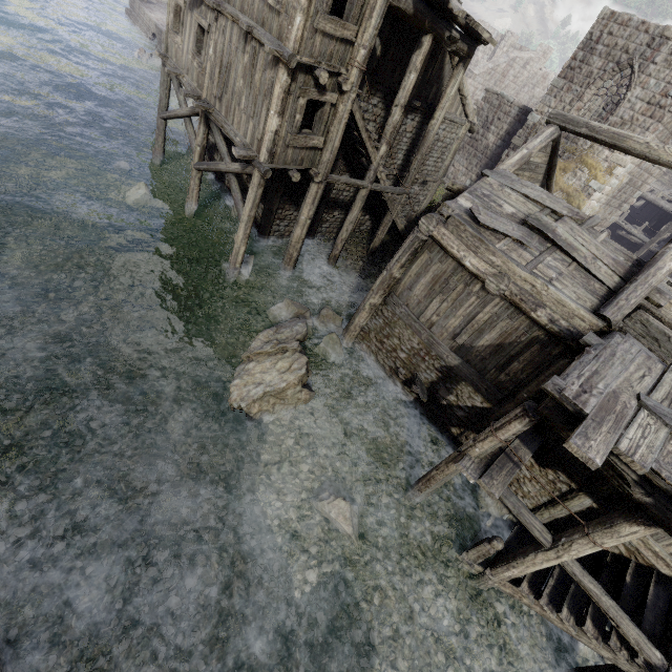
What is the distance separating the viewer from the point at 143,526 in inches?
269

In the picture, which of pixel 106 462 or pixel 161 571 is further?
pixel 106 462

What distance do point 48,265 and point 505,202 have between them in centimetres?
1380

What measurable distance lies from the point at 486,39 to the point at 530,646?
53.9 ft

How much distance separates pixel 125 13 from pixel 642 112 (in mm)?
47327

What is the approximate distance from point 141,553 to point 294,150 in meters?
11.3

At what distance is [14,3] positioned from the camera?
2605cm

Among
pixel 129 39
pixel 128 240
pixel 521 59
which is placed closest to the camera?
pixel 128 240

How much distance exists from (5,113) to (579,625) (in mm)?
27349

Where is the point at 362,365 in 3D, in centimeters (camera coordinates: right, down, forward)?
(95, 106, 1194)

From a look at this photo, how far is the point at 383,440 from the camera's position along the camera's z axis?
33.2ft

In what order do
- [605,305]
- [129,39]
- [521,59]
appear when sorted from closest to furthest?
[605,305], [129,39], [521,59]

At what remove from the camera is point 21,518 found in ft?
20.6

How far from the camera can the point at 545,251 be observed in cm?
816

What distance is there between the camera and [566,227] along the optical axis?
827cm

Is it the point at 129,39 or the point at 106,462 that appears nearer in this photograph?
the point at 106,462

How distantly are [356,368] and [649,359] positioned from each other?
7505mm

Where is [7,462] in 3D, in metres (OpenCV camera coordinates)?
(-6.63, 2.56, 6.79)

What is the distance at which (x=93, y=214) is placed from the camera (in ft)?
42.9

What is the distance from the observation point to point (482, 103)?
22.7 m

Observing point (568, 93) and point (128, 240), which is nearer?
point (128, 240)

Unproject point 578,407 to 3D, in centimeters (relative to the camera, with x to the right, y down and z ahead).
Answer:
(399, 119, 554)

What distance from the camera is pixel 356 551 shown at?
309 inches
